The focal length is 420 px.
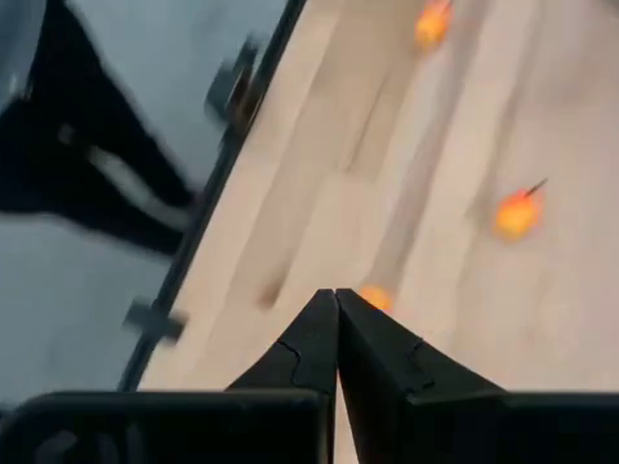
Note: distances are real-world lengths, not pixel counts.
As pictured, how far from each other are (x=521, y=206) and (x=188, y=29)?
1.630 metres

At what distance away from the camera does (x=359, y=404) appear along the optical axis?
0.081 metres

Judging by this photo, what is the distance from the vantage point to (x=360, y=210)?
14.54 inches

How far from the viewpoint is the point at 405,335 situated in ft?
0.253

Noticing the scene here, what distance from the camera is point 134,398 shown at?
3.4 centimetres

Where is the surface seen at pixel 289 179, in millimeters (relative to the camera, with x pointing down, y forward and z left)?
(-49, 393, 19)

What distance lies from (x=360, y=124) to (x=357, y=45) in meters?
0.090

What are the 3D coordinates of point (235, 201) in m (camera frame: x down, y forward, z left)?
(-0.029, 0.399, 0.071)

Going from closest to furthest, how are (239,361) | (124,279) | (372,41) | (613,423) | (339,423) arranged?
1. (613,423)
2. (339,423)
3. (239,361)
4. (372,41)
5. (124,279)

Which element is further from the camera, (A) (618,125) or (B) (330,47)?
(B) (330,47)

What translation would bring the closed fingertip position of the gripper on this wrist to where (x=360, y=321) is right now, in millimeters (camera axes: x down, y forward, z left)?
(-1, -25, -4)

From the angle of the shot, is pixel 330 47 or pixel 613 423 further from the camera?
pixel 330 47

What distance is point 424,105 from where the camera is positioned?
0.386 meters

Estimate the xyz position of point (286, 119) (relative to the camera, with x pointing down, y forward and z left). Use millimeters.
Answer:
(-111, 413, 23)

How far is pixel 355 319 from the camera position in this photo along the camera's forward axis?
86 mm

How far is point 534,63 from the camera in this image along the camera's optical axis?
0.375 m

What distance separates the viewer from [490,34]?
392mm

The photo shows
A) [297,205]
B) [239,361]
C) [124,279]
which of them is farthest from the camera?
[124,279]

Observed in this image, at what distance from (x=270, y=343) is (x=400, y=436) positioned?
0.992 feet

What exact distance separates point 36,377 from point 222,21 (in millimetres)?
1422

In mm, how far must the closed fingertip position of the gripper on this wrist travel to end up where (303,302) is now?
250

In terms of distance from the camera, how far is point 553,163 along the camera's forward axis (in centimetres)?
34.6

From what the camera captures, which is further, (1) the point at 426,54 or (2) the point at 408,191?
(1) the point at 426,54

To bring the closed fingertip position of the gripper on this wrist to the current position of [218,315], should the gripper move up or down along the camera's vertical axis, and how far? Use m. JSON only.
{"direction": "down", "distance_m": 0.055}

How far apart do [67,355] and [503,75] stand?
1.439 meters

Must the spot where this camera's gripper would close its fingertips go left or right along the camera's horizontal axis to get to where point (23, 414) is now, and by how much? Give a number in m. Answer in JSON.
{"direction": "left", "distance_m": 0.030}

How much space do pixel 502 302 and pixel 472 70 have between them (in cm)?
21.1
